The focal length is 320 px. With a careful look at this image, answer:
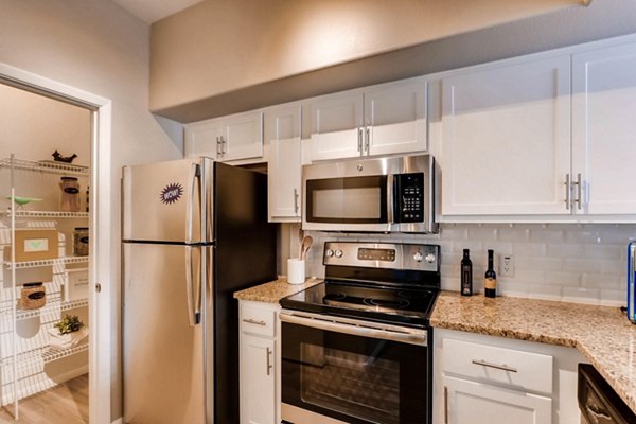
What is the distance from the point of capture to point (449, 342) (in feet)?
4.34

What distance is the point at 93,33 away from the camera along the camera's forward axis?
1934 mm

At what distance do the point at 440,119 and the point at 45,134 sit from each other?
304cm

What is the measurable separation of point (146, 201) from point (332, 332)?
1.34 metres

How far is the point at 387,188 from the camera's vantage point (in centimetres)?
168

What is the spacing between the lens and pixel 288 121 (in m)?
2.10

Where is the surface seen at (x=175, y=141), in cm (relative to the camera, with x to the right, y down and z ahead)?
(-111, -55, 247)

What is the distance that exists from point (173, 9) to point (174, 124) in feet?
2.54

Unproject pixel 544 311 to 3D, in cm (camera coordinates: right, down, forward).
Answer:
(105, 46, 146)

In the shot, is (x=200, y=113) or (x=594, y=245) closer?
(x=594, y=245)

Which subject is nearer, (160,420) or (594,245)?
(594,245)

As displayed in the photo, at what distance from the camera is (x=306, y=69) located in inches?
65.6

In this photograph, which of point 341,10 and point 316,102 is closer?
point 341,10

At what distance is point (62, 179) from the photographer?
261 cm

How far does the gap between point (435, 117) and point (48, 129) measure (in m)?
3.01

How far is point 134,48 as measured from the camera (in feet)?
7.12

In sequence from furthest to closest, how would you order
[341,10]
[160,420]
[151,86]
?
[151,86]
[160,420]
[341,10]

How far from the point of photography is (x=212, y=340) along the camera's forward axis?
1768 millimetres

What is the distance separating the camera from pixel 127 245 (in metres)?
1.99

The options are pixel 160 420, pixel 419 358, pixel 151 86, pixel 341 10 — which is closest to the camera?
pixel 419 358

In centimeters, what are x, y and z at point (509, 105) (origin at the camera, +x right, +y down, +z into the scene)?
(92, -51, 151)

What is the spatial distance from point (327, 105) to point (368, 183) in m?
0.60

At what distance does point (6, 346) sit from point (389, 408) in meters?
2.73
